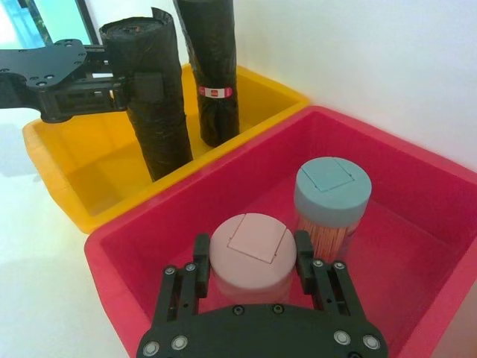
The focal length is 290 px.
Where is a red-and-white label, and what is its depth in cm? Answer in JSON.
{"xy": [207, 92], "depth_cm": 29.7}
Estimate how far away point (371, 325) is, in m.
0.10
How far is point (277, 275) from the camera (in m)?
0.15
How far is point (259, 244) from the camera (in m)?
0.16
